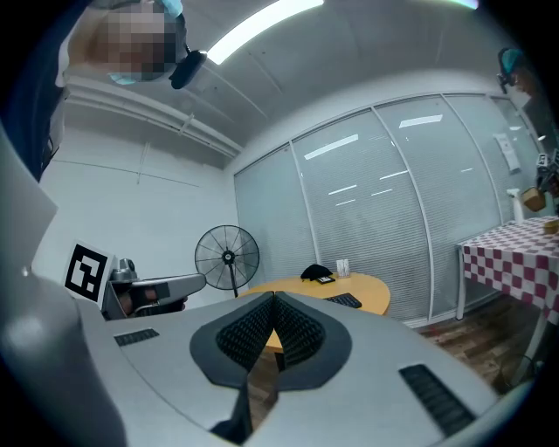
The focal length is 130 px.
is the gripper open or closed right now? the gripper looks closed, with its two fingers meeting at the tips.
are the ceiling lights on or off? the ceiling lights are on.
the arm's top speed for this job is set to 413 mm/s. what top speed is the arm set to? 413 mm/s
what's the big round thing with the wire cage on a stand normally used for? it's a fan, used for blowing air around to cool the room.
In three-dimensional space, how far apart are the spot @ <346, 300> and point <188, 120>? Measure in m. 2.20 m
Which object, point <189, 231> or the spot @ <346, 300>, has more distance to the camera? point <189, 231>
